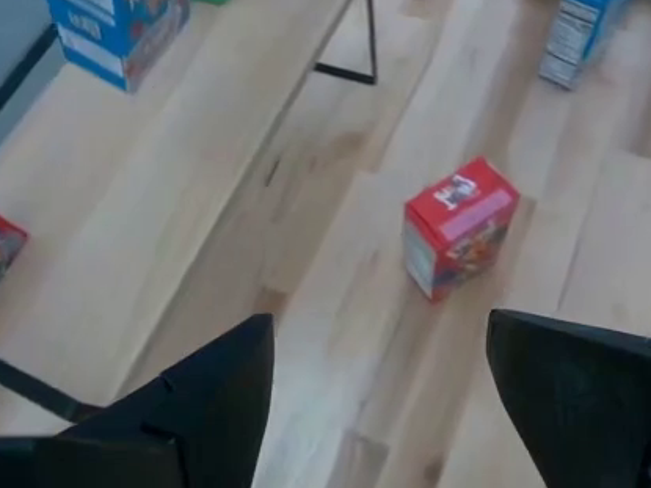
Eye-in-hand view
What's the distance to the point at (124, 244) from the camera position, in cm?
34.7 cm

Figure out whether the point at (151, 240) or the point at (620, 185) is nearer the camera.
the point at (151, 240)

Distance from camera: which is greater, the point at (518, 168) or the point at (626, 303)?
the point at (518, 168)

